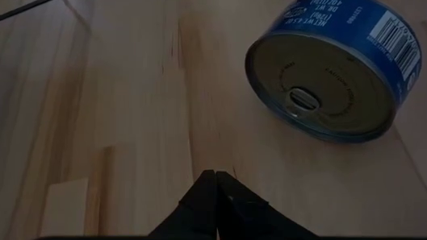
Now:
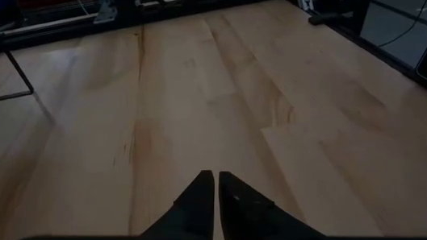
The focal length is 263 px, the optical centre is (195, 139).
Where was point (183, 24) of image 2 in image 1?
out of view
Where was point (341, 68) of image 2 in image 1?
out of view
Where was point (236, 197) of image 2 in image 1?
on the gripper
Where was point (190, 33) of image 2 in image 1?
out of view
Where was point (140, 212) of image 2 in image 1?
[198, 122]
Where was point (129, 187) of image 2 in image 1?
[183, 96]
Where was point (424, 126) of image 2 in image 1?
out of view
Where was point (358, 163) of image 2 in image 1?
out of view
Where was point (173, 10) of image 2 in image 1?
out of view
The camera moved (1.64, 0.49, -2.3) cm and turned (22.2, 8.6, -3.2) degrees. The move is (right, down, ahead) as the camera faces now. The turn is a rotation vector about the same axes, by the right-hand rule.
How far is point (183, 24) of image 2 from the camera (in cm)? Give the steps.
Match in image 1: out of view, so can't triangulate
Estimated depth: about 55.8 cm
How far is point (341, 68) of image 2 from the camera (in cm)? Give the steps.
Match in image 1: out of view, so can't triangulate
Estimated depth: about 34.8 cm
